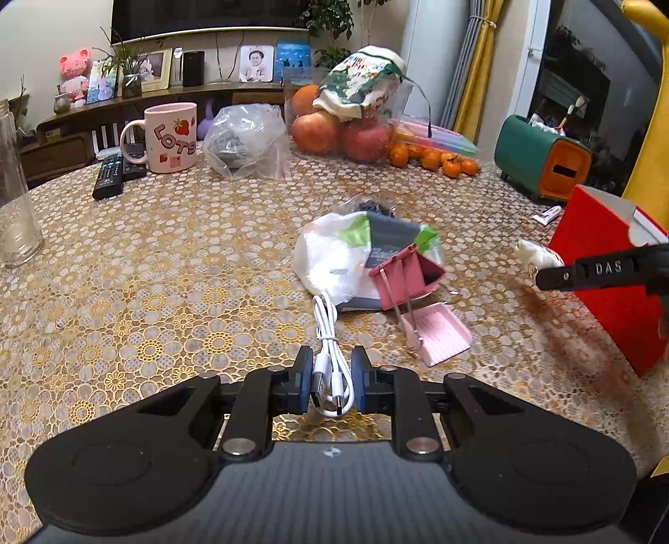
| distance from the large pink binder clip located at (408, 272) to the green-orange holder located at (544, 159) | 18 in |
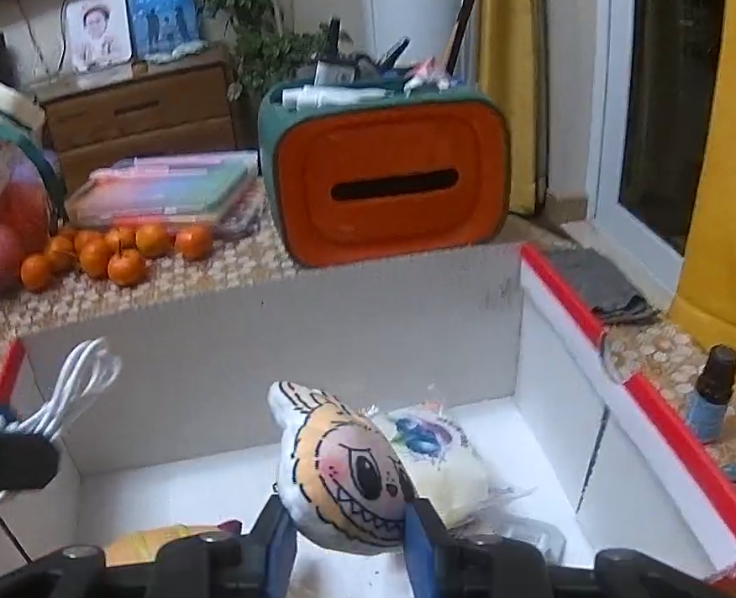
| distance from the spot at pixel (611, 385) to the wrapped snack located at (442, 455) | 3 in |
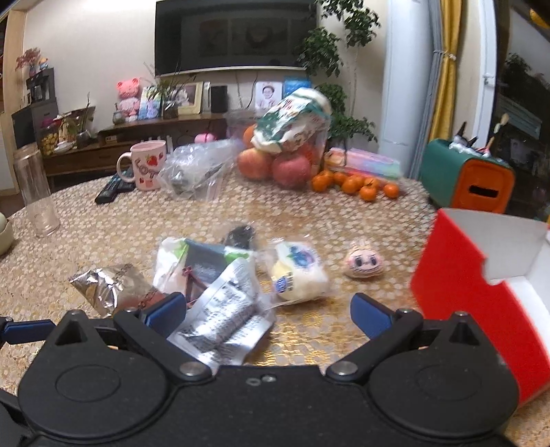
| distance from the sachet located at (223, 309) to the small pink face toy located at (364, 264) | 7 in |
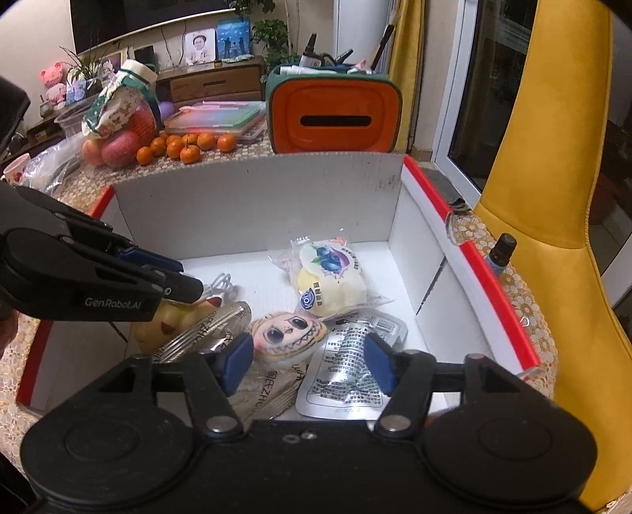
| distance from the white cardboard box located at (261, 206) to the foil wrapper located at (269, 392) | 6 in |
